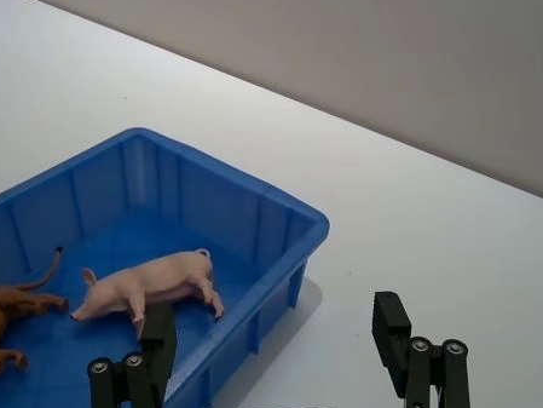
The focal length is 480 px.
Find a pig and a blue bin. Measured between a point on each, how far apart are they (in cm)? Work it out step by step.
Pig: at (178, 276), depth ≈ 31.5 cm
Blue bin: at (143, 197), depth ≈ 39.9 cm
Gap across the image ≈ 6.7 cm
Depth gap = 39.9 - 31.5 = 8.4 cm
Distance = √(gap across the image² + depth gap²) = √(6.7² + 8.4²) = 10.7 cm
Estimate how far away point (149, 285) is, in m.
0.31
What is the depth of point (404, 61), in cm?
50.2
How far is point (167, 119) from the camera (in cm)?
52.9
